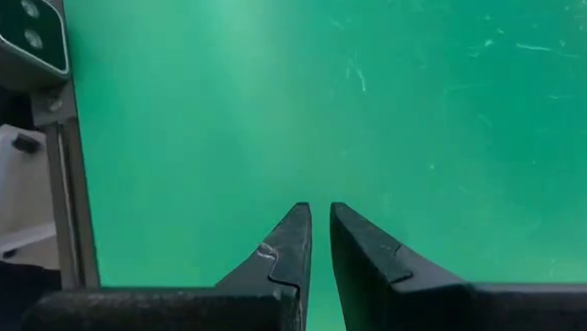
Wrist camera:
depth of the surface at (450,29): 20.2 centimeters.
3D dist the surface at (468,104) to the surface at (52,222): 25.0 centimeters.
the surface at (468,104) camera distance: 19.3 centimeters.
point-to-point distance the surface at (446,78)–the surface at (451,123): 2.8 centimeters.
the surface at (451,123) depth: 19.1 centimeters.
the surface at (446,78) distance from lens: 19.6 centimeters.
